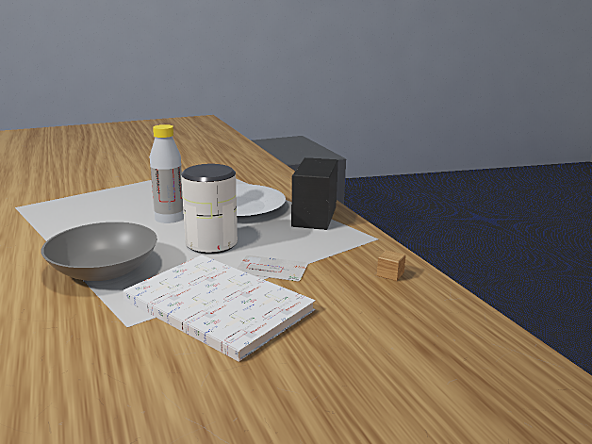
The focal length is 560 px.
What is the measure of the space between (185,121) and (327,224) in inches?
34.87

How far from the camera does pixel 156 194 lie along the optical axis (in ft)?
2.777

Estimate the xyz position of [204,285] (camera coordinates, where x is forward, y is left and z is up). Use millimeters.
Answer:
(650, 108, -75)

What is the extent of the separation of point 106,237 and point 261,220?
244 mm

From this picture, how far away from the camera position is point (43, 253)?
664 millimetres

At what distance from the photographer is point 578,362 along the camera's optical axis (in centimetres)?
177.5

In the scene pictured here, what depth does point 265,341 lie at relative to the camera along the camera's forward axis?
566 millimetres

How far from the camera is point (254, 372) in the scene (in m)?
0.521

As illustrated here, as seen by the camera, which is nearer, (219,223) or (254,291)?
(254,291)

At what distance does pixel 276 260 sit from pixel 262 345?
0.644 ft

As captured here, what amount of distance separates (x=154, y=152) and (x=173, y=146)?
0.102 ft

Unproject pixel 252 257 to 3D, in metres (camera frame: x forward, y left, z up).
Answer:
(0.749, 0.059, -0.048)

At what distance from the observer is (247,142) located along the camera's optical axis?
4.444 ft

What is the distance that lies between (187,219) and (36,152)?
2.290 feet

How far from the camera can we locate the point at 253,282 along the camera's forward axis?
2.163 ft

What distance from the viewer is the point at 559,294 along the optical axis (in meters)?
2.174

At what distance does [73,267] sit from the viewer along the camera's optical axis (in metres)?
0.630

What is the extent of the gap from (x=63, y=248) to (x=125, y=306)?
0.521ft

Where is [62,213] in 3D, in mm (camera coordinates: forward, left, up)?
(892, 385, 14)
